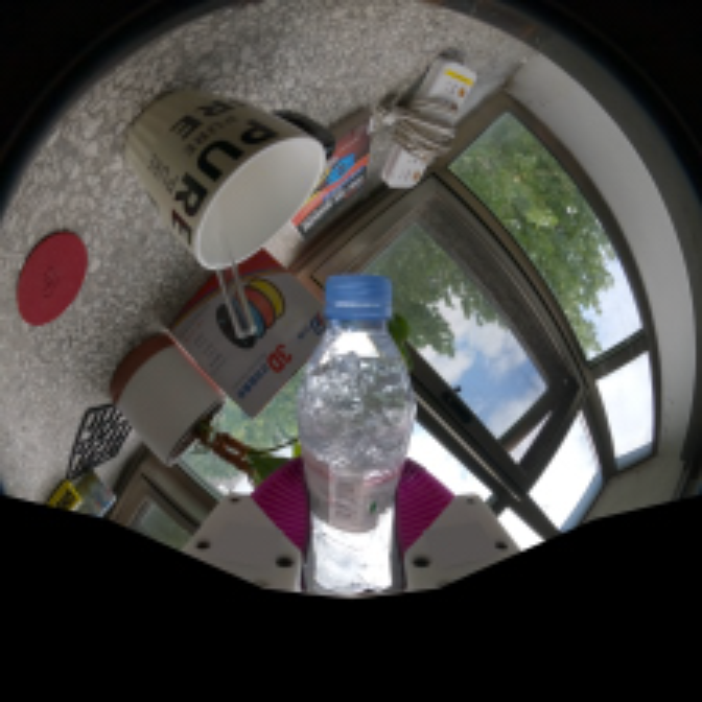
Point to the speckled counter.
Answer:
(79, 189)

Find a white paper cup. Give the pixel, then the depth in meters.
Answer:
[220,173], 0.082 meters

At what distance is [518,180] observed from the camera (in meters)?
0.653

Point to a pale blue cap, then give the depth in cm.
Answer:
(358, 302), 10.5 cm

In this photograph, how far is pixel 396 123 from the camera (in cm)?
32.7

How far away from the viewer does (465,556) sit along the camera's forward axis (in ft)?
0.201

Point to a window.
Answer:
(518, 283)

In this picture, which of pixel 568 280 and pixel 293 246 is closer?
pixel 293 246

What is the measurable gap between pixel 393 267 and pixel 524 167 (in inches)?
24.06

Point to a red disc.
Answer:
(51, 277)

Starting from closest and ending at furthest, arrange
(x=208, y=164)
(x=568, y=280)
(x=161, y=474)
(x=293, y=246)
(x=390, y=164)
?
(x=208, y=164)
(x=390, y=164)
(x=293, y=246)
(x=161, y=474)
(x=568, y=280)

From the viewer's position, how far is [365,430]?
96 mm

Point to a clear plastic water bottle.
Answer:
(355, 440)

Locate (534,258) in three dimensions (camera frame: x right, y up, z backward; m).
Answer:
(0.673, 0.337, -0.800)

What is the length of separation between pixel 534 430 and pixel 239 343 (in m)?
1.059

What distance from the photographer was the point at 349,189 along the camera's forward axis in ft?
1.649

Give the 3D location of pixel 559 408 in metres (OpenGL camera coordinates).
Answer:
(0.865, -0.245, -0.872)

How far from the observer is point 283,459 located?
38.9cm

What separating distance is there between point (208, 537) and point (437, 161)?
3.250 feet

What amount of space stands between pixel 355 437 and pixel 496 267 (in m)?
0.926

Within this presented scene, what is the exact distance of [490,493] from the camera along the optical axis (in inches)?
34.01

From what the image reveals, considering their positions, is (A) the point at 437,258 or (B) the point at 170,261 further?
(A) the point at 437,258

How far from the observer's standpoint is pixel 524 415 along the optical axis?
85.3 cm
